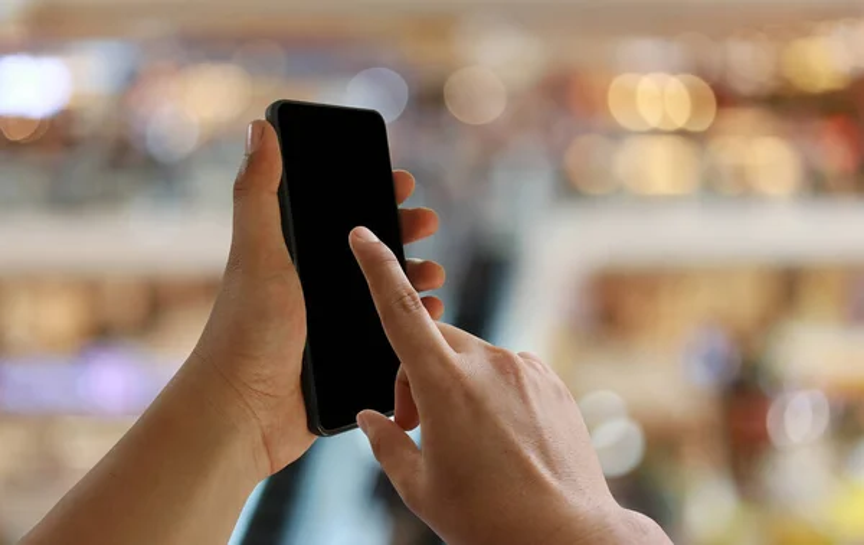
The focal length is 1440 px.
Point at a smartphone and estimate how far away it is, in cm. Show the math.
Pixel: (327, 260)
Edges: (327, 107), (350, 427)
Size in the image = √((350 − 327)² + (427 − 107)²) = 321 px
Real size ≈ 14.8 cm
Depth = focal length × real size ÷ size in the image = 1440 × 14.8 ÷ 321 = 66.4 cm
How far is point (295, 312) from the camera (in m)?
0.653
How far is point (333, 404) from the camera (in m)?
0.658
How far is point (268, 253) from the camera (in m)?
0.644
